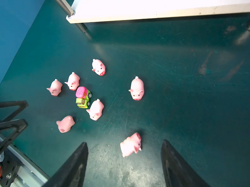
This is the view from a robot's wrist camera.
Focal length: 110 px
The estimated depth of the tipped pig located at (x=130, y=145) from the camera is 20.5cm.
